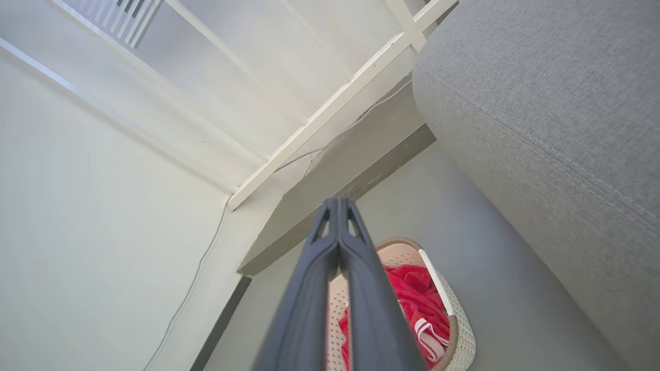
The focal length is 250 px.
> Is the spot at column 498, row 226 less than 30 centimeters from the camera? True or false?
false
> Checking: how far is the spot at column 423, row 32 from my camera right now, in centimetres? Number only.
69.8
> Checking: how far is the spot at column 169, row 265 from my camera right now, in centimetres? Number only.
87.6
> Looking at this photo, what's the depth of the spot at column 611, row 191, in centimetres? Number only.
14.4
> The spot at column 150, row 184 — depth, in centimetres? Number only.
84.2
